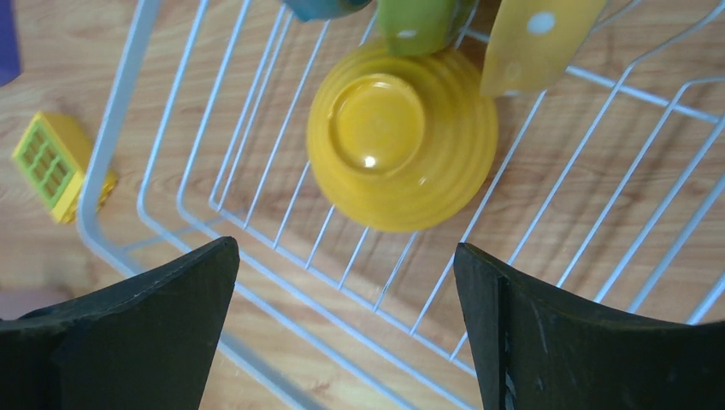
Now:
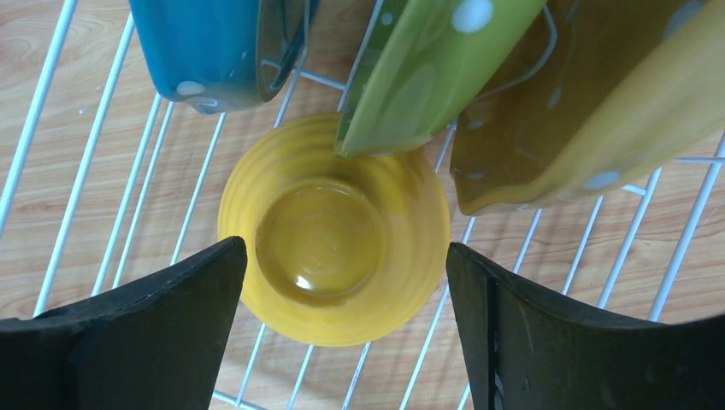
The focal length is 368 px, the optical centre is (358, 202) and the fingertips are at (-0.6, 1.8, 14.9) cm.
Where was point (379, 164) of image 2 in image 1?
[430, 69]
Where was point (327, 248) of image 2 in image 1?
[378, 130]
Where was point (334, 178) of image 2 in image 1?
[390, 75]
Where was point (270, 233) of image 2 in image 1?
[337, 117]
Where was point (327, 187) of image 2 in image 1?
[384, 82]
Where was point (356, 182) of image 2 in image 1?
[408, 81]
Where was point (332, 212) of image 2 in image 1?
[386, 102]
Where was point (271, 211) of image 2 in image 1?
[339, 100]
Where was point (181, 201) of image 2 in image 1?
[285, 110]
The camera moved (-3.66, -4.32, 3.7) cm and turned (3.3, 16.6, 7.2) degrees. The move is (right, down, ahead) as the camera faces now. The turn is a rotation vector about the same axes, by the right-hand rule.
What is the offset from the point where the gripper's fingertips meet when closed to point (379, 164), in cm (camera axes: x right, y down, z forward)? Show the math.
In image 1: (430, 69)
Lens distortion: small
With the camera's turn undone = (430, 69) rotated by (-3.3, -16.6, -7.2) degrees = (307, 92)
Parallax in x = 307 - 379 = -72 px
Pixels from centre = 307 - 358 = -51 px
Depth = (focal length * move right - pixels from centre * move ahead) / parallax = (368 * (-3.66) - (-51) * 3.7) / (-72) = (-1346.88 - (-188.7)) / (-72) = -1158.18 / (-72) = 16.1 cm
Right of the camera = (x - centre x) * depth / focal length = (379 - 358) * 16.1 / 368 = 0.9 cm
Down from the camera = (y - centre y) * depth / focal length = (164 - 202) * 16.1 / 368 = -1.7 cm
Offset = (right, down, depth) - fingertips = (0.9, -1.7, 16.1) - (-0.6, 1.8, 14.9) = (1.5, -3.5, 1.2) cm
Between the fingers? no
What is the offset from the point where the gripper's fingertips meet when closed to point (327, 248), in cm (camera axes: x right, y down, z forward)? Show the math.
In image 1: (378, 130)
Lens distortion: small
With the camera's turn undone = (378, 130) rotated by (-3.3, -16.6, -7.2) degrees = (262, 155)
Parallax in y = 155 - 248 = -93 px
Pixels from centre = 155 - 202 = -47 px
Depth = (focal length * move down - pixels from centre * move ahead) / parallax = (368 * (-4.32) - (-47) * 3.7) / (-93) = (-1589.76 - (-173.9)) / (-93) = -1415.86 / (-93) = 15.2 cm
Right of the camera = (x - centre x) * depth / focal length = (327 - 358) * 15.2 / 368 = -1.3 cm
Down from the camera = (y - centre y) * depth / focal length = (248 - 202) * 15.2 / 368 = 1.9 cm
Offset = (right, down, depth) - fingertips = (-1.3, 1.9, 15.2) - (-0.6, 1.8, 14.9) = (-0.7, 0.1, 0.3) cm
Between the fingers? yes
